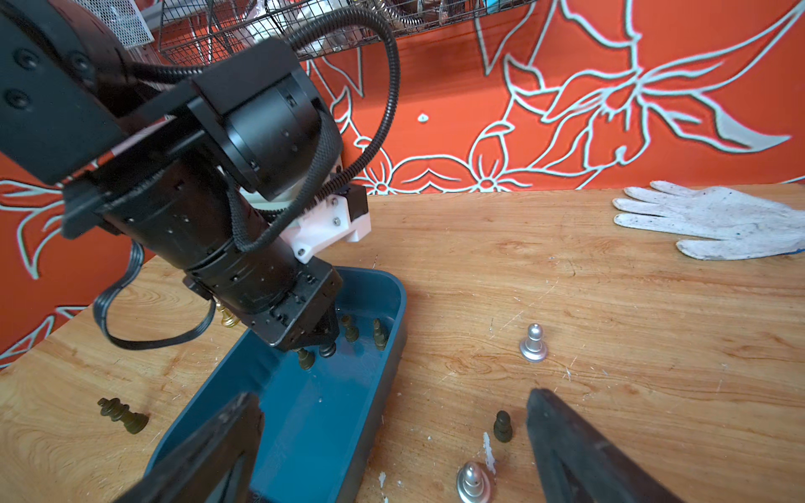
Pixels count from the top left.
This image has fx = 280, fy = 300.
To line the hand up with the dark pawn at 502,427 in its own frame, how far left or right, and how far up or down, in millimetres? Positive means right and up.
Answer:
(87, -139)
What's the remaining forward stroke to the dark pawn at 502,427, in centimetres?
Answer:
8.2
